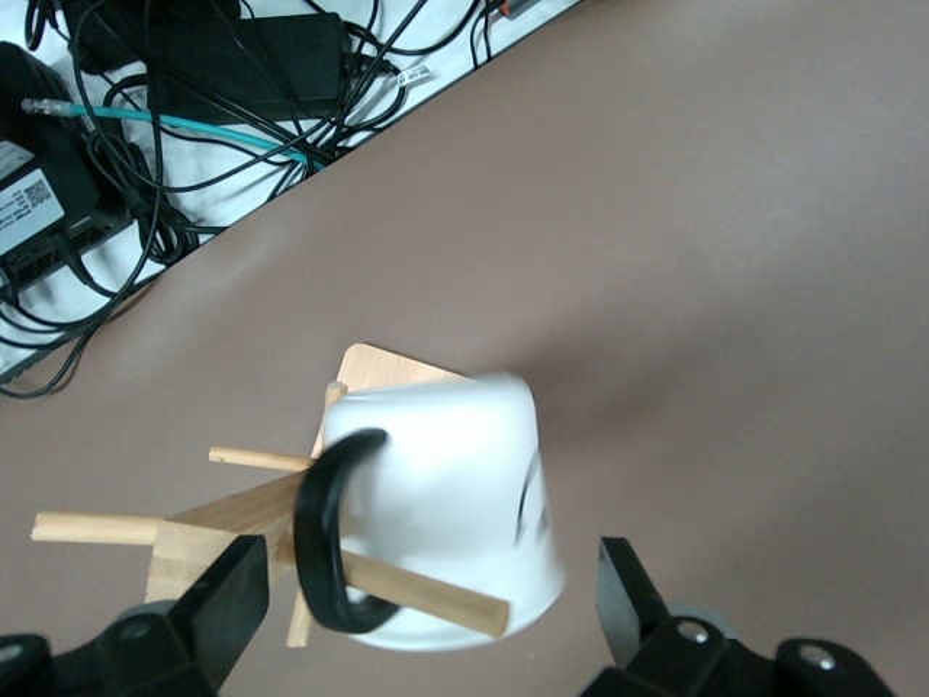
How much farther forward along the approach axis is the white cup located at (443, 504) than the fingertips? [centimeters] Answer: 3.9
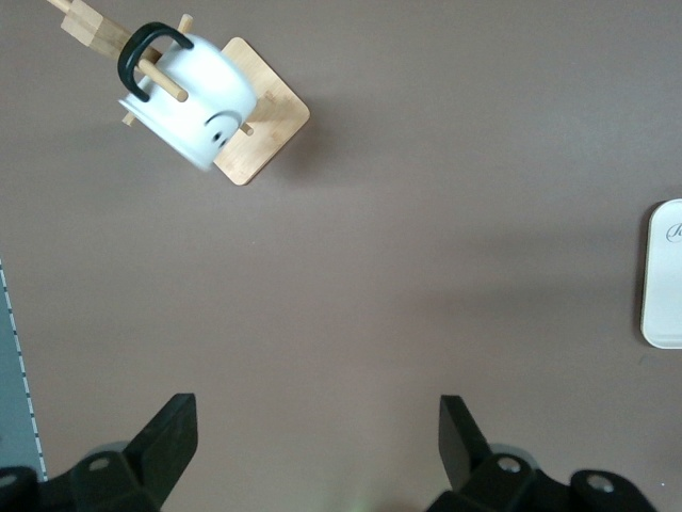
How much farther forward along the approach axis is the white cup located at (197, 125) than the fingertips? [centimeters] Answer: 20.0
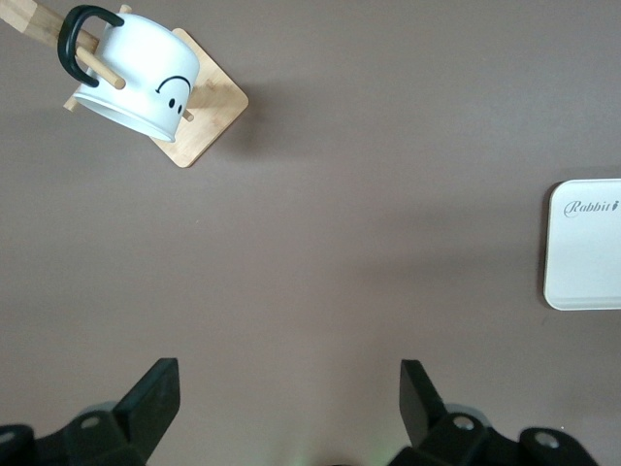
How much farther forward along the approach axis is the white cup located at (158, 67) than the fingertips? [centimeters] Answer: 18.8
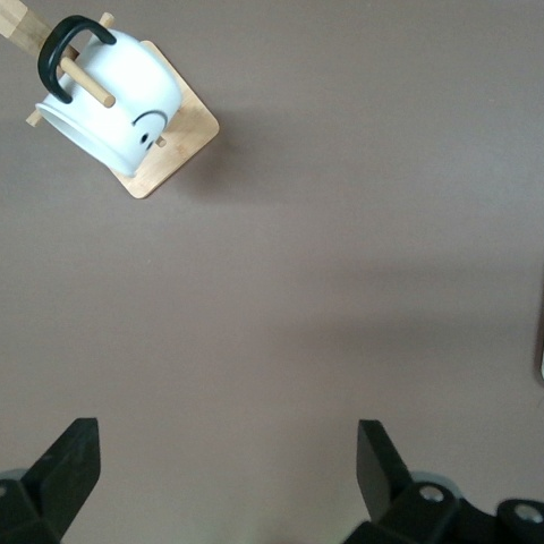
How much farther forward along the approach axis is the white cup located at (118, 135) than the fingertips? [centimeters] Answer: 19.6
